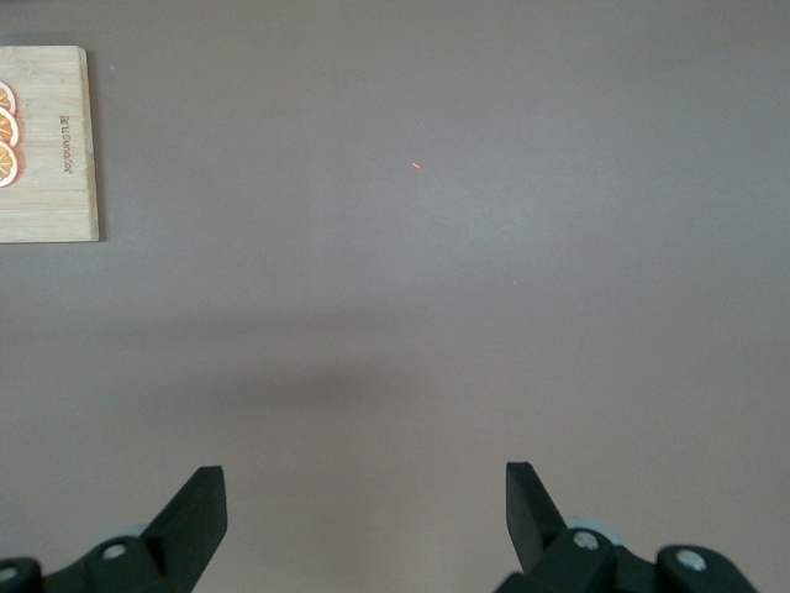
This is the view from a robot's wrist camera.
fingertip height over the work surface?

0.463 m

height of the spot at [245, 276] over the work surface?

0.000 m

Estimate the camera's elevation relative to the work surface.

0.620 m

